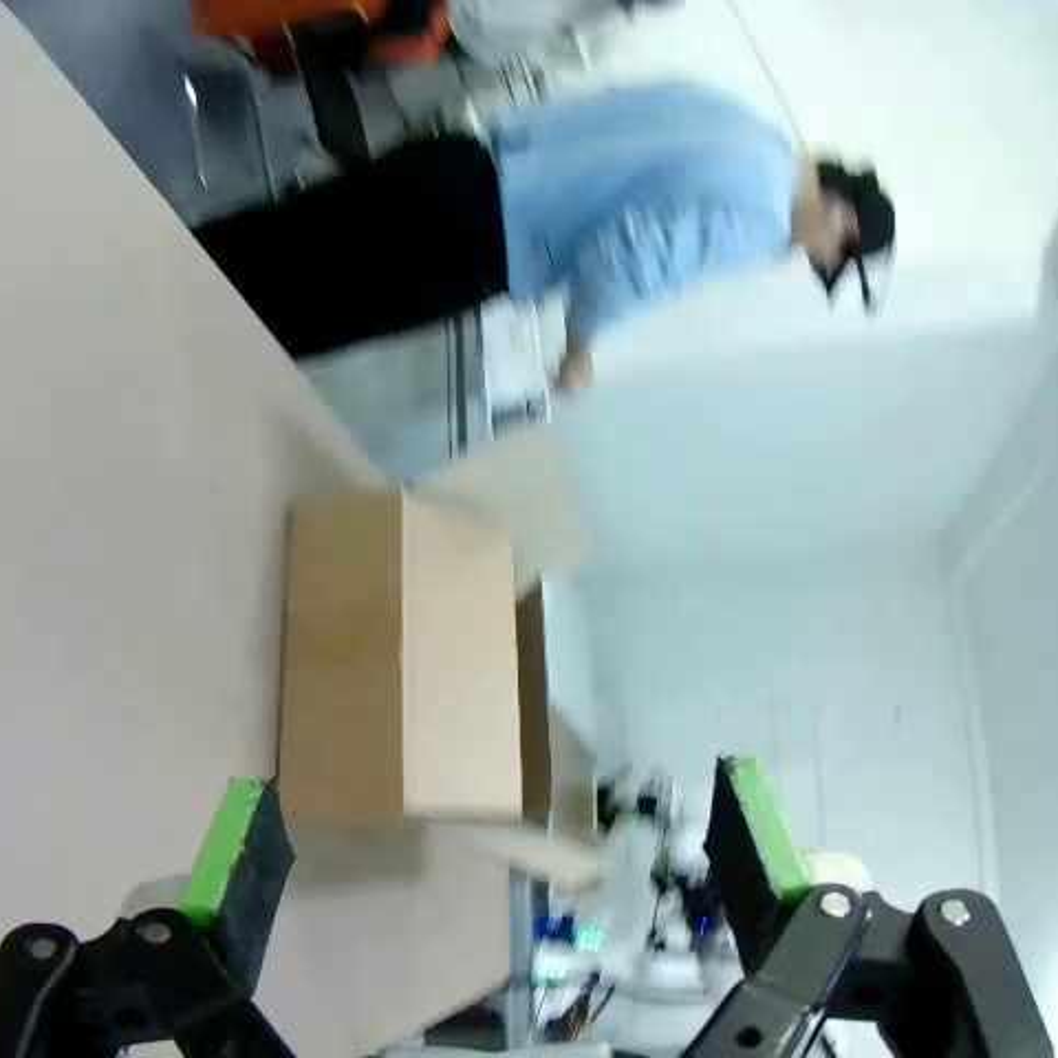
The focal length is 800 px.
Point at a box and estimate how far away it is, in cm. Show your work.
Pixel: (411, 662)
Opposite edges: (428, 818), (441, 474)
Apparent size = sqrt((441 - 428)^2 + (818 - 474)^2) = 344 px
True size: about 27.7 cm
Distance = focal length * true size / apparent size = 800 * 27.7 / 344 = 64.4 cm
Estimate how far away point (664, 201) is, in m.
1.226
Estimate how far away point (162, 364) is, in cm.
49.1
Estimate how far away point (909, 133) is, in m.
1.738
